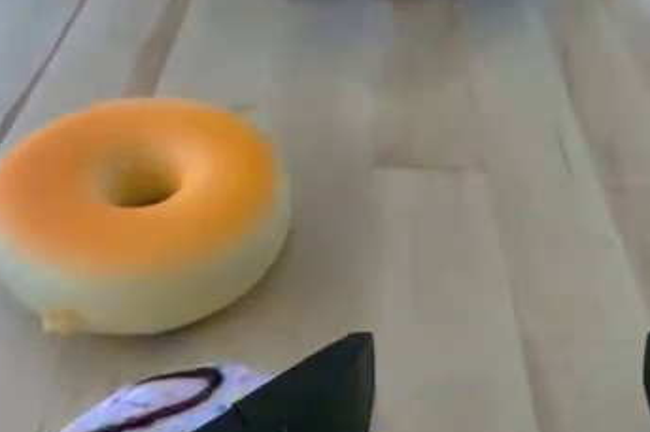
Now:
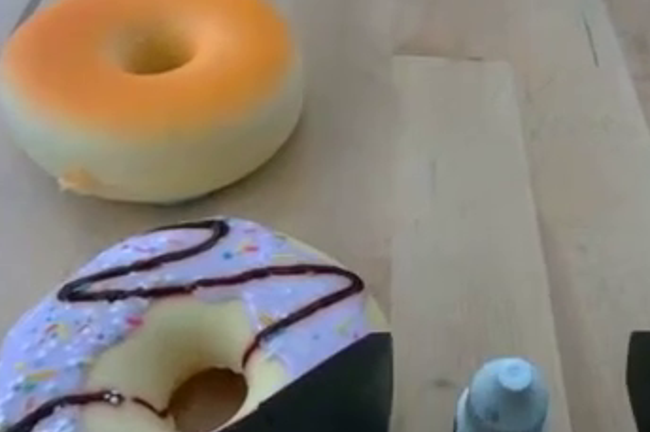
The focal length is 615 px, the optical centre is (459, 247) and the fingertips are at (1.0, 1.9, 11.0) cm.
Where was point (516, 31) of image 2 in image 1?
[492, 139]
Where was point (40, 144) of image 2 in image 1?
[24, 282]
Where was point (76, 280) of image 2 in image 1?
out of view
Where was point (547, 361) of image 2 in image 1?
out of view
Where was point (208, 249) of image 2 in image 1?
[203, 402]
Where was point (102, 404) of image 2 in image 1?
out of view
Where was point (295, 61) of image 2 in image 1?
[281, 184]
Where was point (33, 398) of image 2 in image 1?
out of view
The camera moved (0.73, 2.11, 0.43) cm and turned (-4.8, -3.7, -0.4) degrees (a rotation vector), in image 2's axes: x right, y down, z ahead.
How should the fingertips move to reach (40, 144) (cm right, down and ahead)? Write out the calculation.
Match in image 1: (24, 282)
Lens distortion: small
With the camera's turn undone = (24, 282) rotated by (4.8, 3.7, 0.4) degrees = (81, 227)
Shift in y = 227 − 144 = 83 px
Pixels from centre = 227 − 247 = -20 px
Depth = (focal length × move down − pixels from centre × move ahead) / shift = (615 × 2.11 − (-20) × 0.43) / 83 = (1297.65 − (-8.6)) / 83 = 1306.25 / 83 = 15.7 cm
Right of the camera = (x − centre x) × depth / focal length = (40 − 459) × 15.7 / 615 = -10.7 cm
Down from the camera = (y − centre y) × depth / focal length = (144 − 247) × 15.7 / 615 = -2.6 cm
Offset = (right, down, depth) − fingertips = (-10.7, -2.6, 15.7) − (1.0, 1.9, 11.0) = (-11.7, -4.5, 4.7) cm
Is that point where the fingertips would close? no
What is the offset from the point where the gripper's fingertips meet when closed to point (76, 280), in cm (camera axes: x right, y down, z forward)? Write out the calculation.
Match in image 1: out of view, so can't triangulate
Estimated depth ≈ 12.5 cm
Right of the camera = (x − centre x) × depth / focal length = (76 − 459) × 12.5 / 615 = -7.8 cm
Down from the camera = (y − centre y) × depth / focal length = (280 − 247) × 12.5 / 615 = 0.7 cm
Offset = (right, down, depth) − fingertips = (-7.8, 0.7, 12.5) − (1.0, 1.9, 11.0) = (-8.8, -1.2, 1.5) cm
Is that point where the fingertips would close? no
